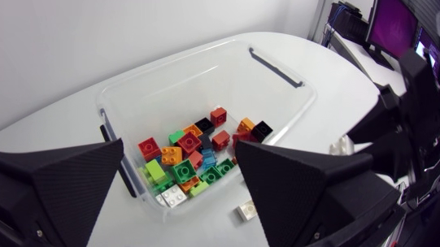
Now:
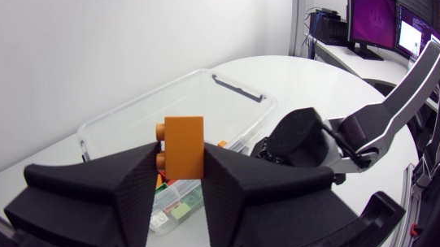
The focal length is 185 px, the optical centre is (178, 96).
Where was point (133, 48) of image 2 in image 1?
[155, 3]
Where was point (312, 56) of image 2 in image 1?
[326, 44]
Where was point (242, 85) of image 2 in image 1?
[280, 65]
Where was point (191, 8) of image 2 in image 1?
out of view
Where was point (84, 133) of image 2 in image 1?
[104, 99]
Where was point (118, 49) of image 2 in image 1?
[138, 2]
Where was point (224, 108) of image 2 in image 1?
[255, 85]
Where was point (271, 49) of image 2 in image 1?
[289, 27]
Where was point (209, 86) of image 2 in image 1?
[243, 59]
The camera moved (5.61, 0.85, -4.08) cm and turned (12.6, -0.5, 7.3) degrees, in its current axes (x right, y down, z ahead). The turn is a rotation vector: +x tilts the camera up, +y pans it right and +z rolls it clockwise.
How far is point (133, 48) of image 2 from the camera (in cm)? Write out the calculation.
In image 1: (155, 3)
Lens distortion: too large to triangulate
Estimated depth ≈ 56.1 cm
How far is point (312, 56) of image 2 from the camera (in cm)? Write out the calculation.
In image 1: (326, 44)
Lens distortion: too large to triangulate
Estimated depth ≈ 116.4 cm
